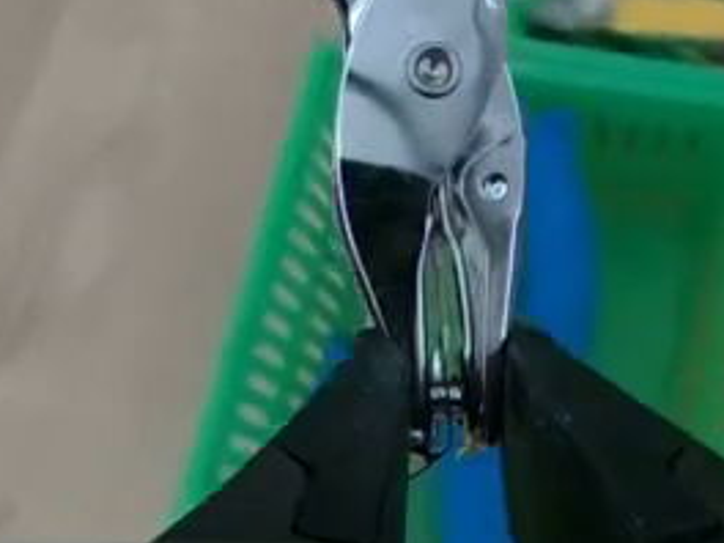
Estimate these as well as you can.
What is the depth value of the point at x=15, y=212, in m?
0.276 m
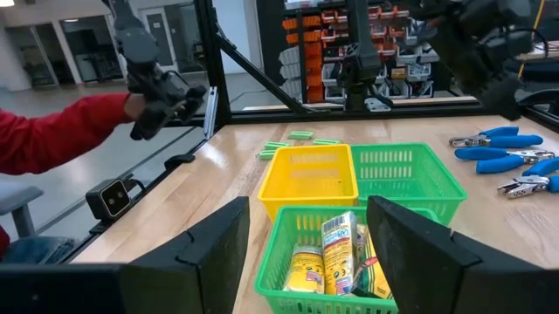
What is the depth value of the point at x=59, y=229, in m?
1.851 m
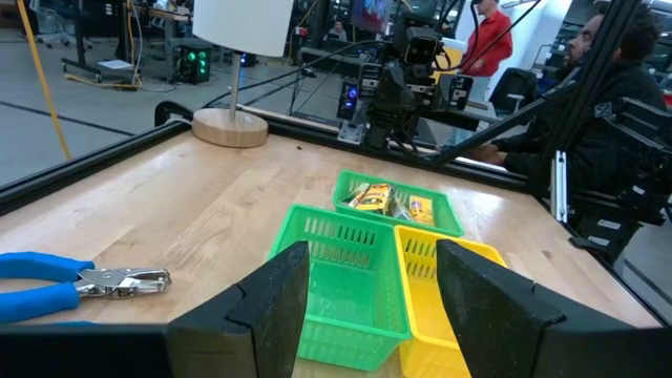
What is the depth value of the point at x=68, y=214, in m?
0.355 m
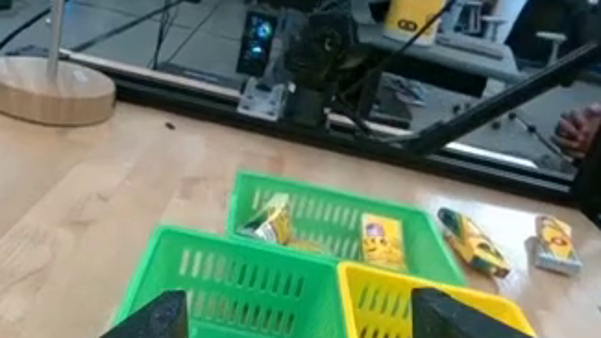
What is the depth value of the point at x=511, y=180, in m?
0.760 m
